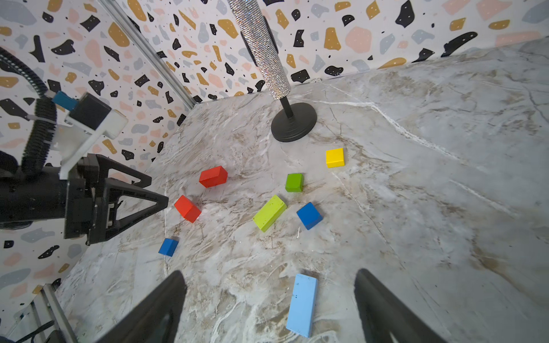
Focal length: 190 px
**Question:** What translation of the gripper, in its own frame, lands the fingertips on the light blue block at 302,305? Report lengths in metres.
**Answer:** right 0.042 m, then down 0.164 m, then forward 0.082 m

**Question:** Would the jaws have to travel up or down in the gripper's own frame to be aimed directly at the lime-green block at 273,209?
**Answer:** down

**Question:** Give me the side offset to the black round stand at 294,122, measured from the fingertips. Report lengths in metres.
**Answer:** right 0.062 m

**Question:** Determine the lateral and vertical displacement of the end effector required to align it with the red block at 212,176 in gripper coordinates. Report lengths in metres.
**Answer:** left 0.130 m, then down 0.129 m

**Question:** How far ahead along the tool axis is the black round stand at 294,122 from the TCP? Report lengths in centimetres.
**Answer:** 38.4 cm

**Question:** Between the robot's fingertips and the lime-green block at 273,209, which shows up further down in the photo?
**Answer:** the robot's fingertips

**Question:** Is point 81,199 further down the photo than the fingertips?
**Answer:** no

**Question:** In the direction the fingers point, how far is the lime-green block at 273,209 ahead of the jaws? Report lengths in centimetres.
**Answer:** 21.6 cm

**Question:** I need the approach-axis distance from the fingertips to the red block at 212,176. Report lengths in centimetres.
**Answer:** 33.5 cm

